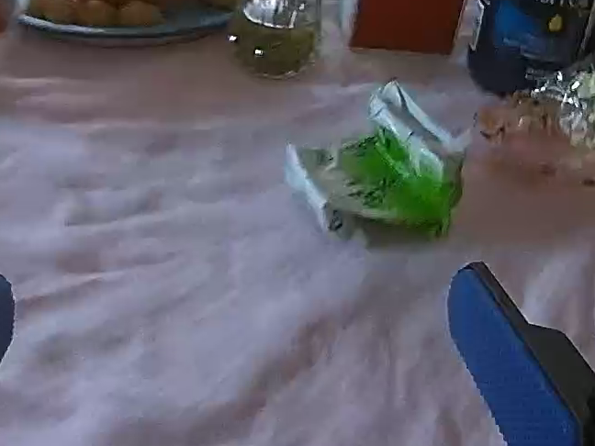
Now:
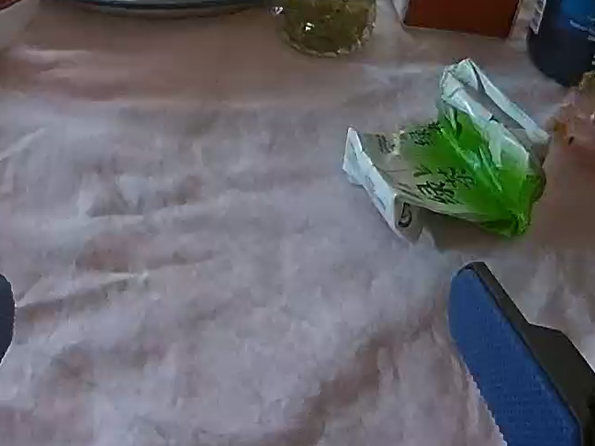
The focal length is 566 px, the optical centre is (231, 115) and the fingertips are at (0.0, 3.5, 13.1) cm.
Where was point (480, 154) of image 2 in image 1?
[406, 165]
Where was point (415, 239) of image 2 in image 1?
[348, 240]
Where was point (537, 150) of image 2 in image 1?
[454, 161]
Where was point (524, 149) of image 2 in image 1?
[440, 160]
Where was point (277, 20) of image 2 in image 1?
[232, 47]
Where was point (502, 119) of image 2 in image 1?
[422, 134]
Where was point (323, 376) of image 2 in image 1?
[267, 356]
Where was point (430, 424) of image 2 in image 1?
[361, 397]
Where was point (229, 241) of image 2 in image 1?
[186, 244]
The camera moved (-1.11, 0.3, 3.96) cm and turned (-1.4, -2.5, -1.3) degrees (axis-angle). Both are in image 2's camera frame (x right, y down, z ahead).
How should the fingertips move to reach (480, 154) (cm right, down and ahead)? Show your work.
In image 1: (406, 165)
Lens distortion: too large to triangulate
Depth by eye ≈ 23.9 cm
Right of the camera ≈ 11.3 cm
Down from the camera ≈ 1.7 cm
Offset = (right, down, depth) - fingertips = (11.3, 1.7, 23.9) - (0.0, 3.5, 13.1) = (11.3, -1.8, 10.8) cm
Between the fingers? no
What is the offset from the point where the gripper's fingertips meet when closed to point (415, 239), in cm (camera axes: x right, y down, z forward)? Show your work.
In image 1: (348, 240)
Lens distortion: too large to triangulate
Depth by eye ≈ 24.4 cm
Right of the camera ≈ 8.4 cm
Down from the camera ≈ 5.7 cm
Offset = (right, down, depth) - fingertips = (8.4, 5.7, 24.4) - (0.0, 3.5, 13.1) = (8.4, 2.2, 11.3) cm
Between the fingers? no
